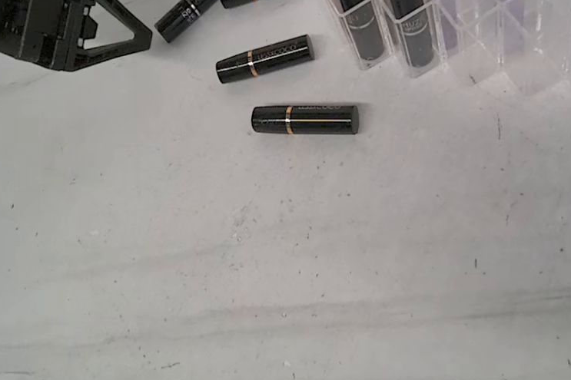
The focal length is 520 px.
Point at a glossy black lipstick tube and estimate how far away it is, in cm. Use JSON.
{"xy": [290, 51], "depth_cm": 41.2}
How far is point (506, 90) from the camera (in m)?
0.354
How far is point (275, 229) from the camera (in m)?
0.363
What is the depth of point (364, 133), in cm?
37.4
